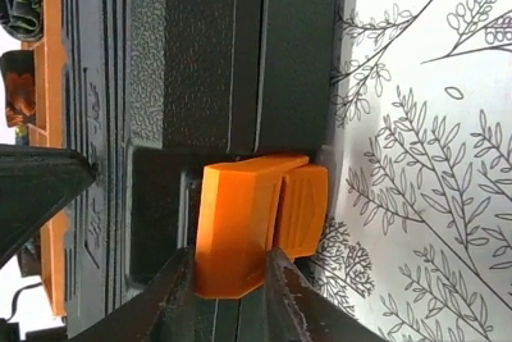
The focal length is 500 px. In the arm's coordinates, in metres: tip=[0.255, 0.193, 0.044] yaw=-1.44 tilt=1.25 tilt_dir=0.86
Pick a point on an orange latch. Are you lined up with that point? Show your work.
Orange latch: at (263, 203)
Going straight down, the gripper lands at: (305, 250)
Offset right in the picture ≈ 0.012 m (as if seen from straight overhead; perspective puts the point's pixel left of the landing spot)
Offset up in the picture ≈ 0.018 m
Picture right, in the arm's axes = (cos(yaw), sin(yaw)) = (cos(-1.44), sin(-1.44)) = (0.130, -0.991)
Picture up, in the arm's axes = (-sin(yaw), cos(yaw)) = (0.991, 0.130)
Move = offset right × picture right + offset up × picture up = 0.012 × (0.130, -0.991) + 0.018 × (0.991, 0.130) = (0.019, -0.010) m
Target = tip + move = (0.255, 0.193) + (0.019, -0.010) = (0.274, 0.183) m
Length of the move = √(0.019² + (-0.010)²) = 0.021 m
Lined up (within 0.02 m)? 0.021 ≥ 0.02, so no
